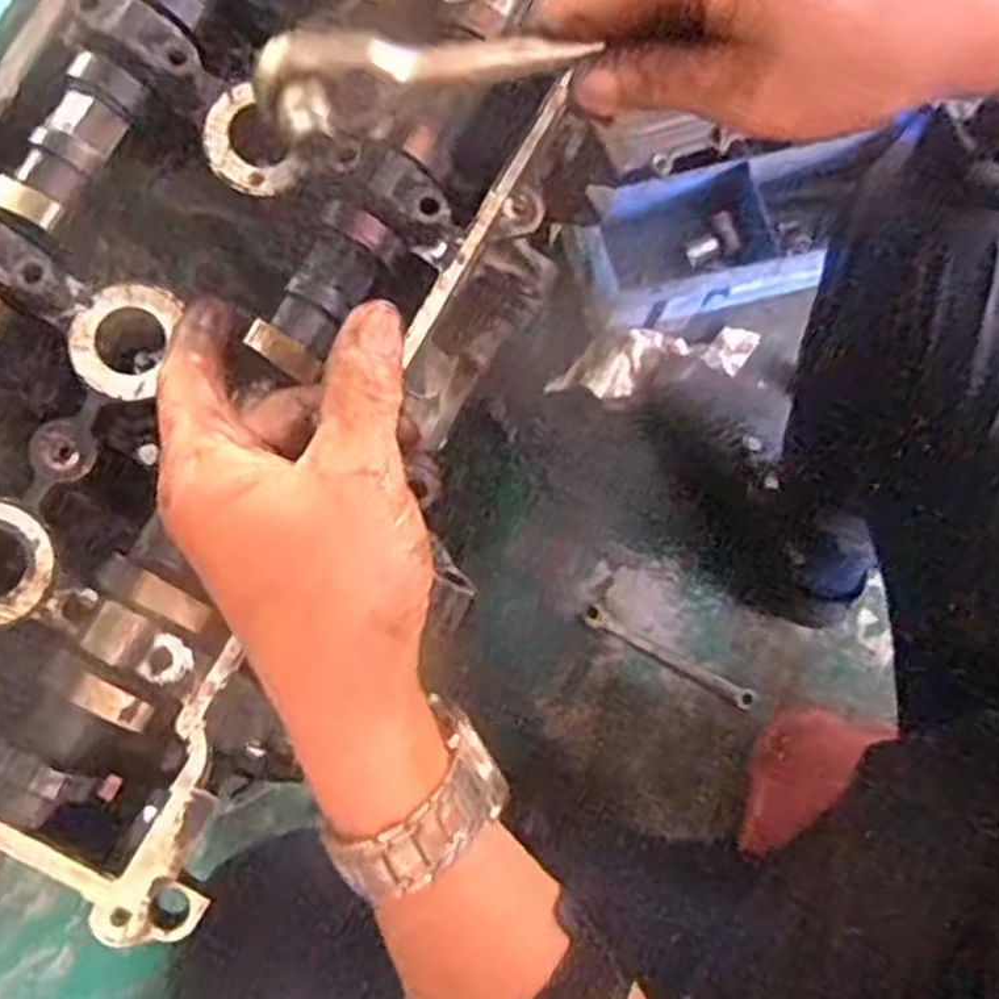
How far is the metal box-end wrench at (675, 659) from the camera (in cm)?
81.4
